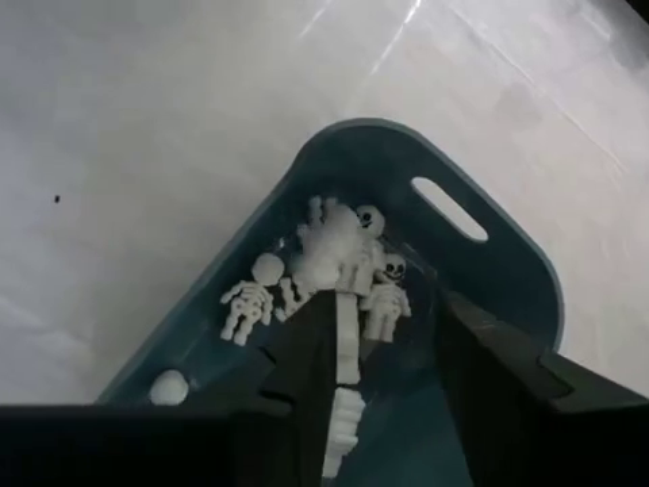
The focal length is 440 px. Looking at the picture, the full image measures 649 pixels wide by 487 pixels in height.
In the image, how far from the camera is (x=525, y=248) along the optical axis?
0.144 meters

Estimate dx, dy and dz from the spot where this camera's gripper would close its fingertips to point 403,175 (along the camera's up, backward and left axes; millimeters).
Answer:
(42, -41, -9)

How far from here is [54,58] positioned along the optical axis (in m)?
0.167

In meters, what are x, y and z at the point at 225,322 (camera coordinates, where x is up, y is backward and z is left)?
(-0.028, -0.157, 0.035)

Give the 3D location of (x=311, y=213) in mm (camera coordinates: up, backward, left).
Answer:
(11, -163, 4)

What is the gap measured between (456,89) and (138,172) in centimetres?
14.4

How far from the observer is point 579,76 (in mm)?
220

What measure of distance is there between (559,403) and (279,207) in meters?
0.112

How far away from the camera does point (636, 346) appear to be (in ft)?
0.731

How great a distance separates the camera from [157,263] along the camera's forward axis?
0.172 m

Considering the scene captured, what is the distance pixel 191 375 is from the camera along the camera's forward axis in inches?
6.16

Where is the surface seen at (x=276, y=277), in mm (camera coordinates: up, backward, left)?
(-12, -157, 17)

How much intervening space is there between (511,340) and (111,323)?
0.477ft

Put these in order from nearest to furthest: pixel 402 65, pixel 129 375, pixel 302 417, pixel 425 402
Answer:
pixel 302 417, pixel 129 375, pixel 425 402, pixel 402 65

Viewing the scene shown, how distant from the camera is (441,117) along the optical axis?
7.94 inches

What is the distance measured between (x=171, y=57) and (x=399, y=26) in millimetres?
100

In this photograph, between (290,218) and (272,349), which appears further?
(290,218)

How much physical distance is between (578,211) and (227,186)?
17.3 centimetres

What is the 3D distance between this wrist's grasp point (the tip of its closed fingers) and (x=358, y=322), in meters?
0.069

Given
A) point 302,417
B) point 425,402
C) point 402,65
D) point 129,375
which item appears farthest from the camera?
point 402,65

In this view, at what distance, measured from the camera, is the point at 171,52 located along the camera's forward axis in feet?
0.577

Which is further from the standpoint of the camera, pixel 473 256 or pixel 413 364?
pixel 413 364

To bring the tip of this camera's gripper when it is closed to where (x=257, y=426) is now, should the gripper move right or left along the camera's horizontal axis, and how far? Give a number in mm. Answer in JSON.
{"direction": "left", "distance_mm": 24}

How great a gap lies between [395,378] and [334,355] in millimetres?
95

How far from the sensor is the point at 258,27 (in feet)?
0.603

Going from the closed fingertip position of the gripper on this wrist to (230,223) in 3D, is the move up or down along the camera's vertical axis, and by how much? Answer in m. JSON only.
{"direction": "up", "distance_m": 0.026}

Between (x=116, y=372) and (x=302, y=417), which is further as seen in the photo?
(x=116, y=372)
